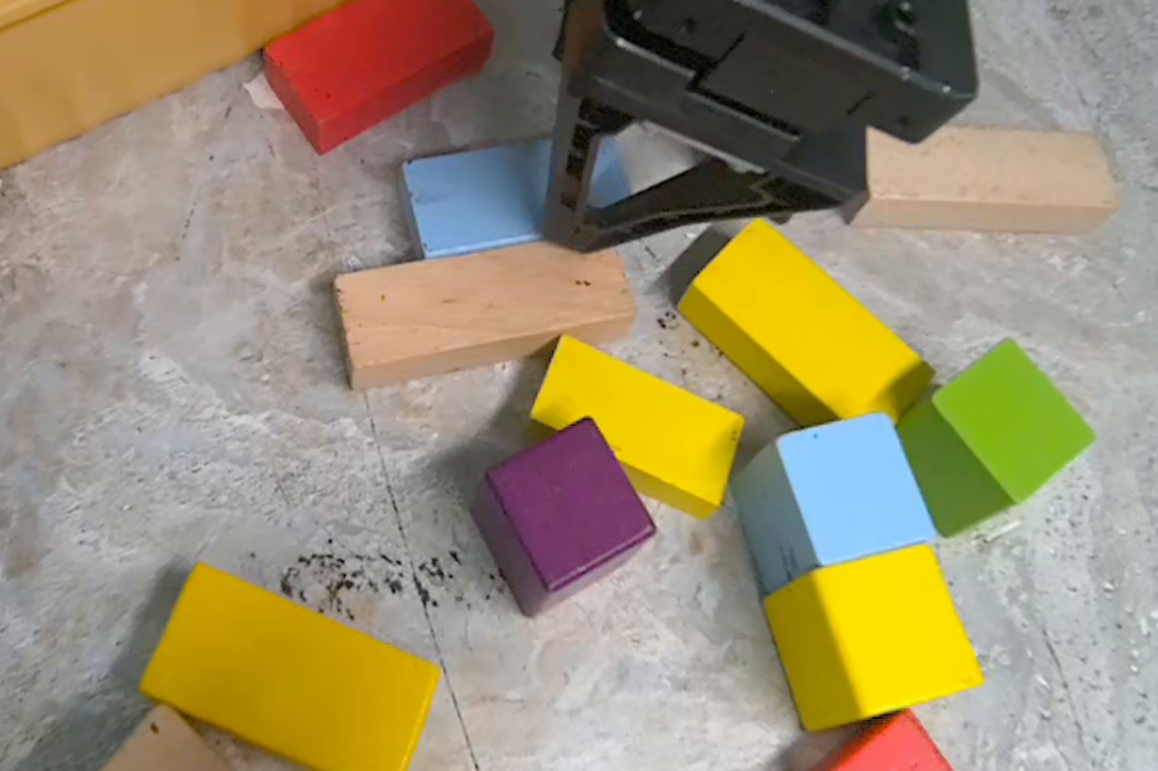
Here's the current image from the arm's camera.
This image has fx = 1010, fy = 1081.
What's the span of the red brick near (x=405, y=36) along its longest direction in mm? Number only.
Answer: 63
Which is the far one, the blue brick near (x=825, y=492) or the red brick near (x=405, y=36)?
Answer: red brick
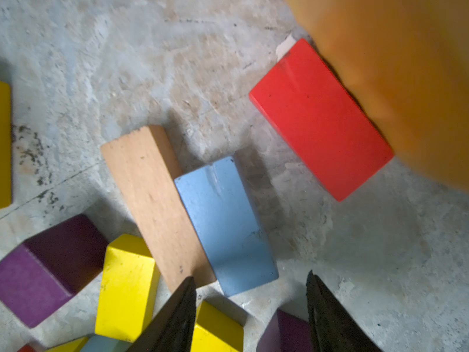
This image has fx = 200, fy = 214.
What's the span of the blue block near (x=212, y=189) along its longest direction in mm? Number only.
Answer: 59
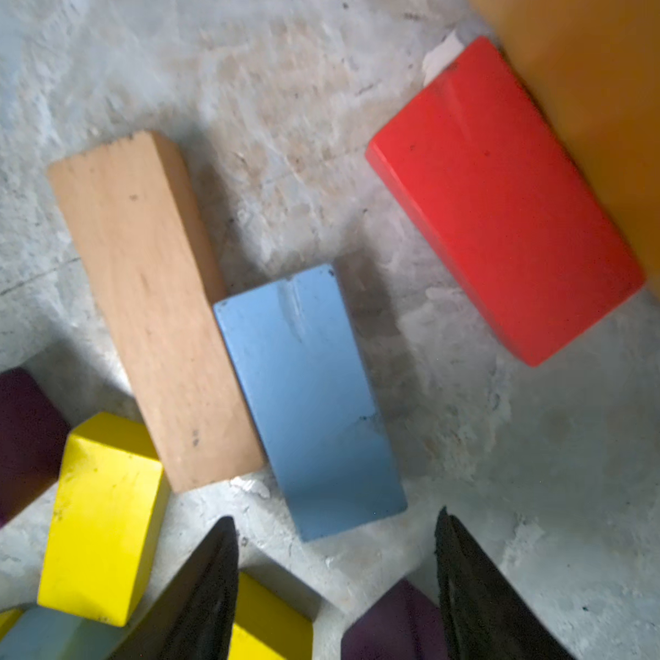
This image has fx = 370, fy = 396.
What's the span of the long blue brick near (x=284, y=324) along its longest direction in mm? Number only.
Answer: 59
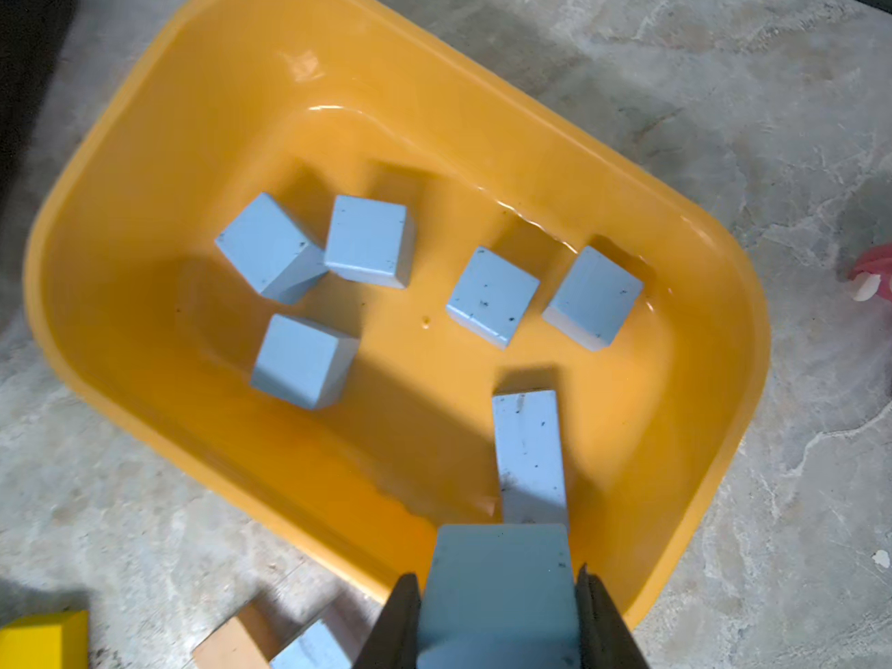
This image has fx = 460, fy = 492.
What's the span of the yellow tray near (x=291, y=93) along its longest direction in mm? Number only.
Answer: 245
